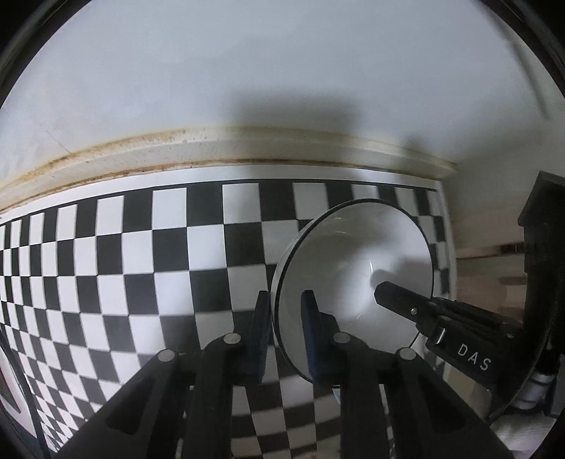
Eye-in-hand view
[INFO] depth reading for the checkered worktop at (141, 254) (mm): 210
[INFO] depth reading for the point at (393, 304) (mm): 146
[INFO] depth reading for the point at (434, 113) (mm): 158
[INFO] depth reading for the point at (119, 314) (mm): 193
[INFO] depth reading for the point at (164, 288) (mm): 213
[INFO] depth reading for the point at (406, 335) (mm): 156
[INFO] the point at (366, 153) depth value (mm): 252
